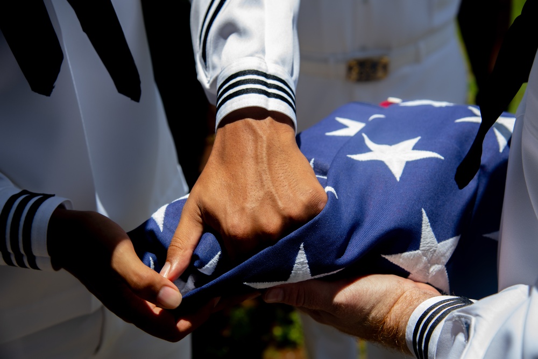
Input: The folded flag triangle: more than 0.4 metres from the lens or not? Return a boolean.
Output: True
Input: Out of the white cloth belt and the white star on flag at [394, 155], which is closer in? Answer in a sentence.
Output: It's the white star on flag.
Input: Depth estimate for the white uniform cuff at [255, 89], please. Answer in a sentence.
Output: It's about 0.527 metres away.
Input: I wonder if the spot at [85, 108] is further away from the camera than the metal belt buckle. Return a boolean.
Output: False
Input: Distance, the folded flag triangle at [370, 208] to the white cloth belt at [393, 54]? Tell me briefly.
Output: About 0.370 metres.
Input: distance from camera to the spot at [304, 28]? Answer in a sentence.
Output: I'd say 0.819 metres.
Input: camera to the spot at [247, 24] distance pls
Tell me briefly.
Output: About 0.550 metres.
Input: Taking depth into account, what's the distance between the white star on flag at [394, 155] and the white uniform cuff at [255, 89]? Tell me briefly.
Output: 0.137 metres or so.
